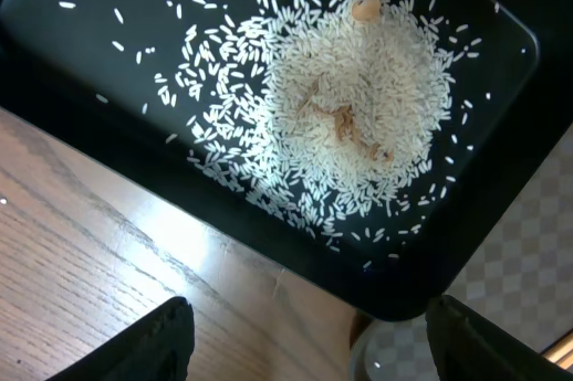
### Relative to the gripper, how far over to the left or right is the black tray near (542, 84)?
13.2 centimetres to the right or so.

### From the wrist camera's point of view, how high or low is the black tray near (542, 84) relative to the gripper's aim?
Go 3.7 centimetres up.

